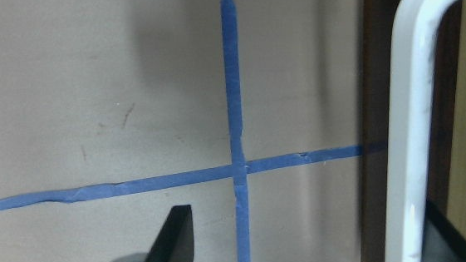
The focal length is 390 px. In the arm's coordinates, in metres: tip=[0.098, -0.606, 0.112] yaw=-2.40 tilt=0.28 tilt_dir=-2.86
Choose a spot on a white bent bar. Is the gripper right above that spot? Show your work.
White bent bar: pixel (424, 6)
Where the gripper would land: (244, 120)
Offset right in the image ≈ 0.043 m
Offset up in the image ≈ 0.084 m
Image right, in the arm's axes = (cos(yaw), sin(yaw)) = (cos(-2.40), sin(-2.40)) = (-0.737, -0.675)
Image up, in the arm's axes = (-sin(yaw), cos(yaw)) = (0.675, -0.737)
Move = offset right * image right + offset up * image up = 0.043 * (-0.737, -0.675) + 0.084 * (0.675, -0.737) = (0.025, -0.091) m
Goal = tip + move = (0.098, -0.606) + (0.025, -0.091) = (0.123, -0.697) m
Length of the move = sqrt(0.025^2 + (-0.091)^2) = 0.094 m
Lined up (within 0.02 m)? 0.094 >= 0.02, so no
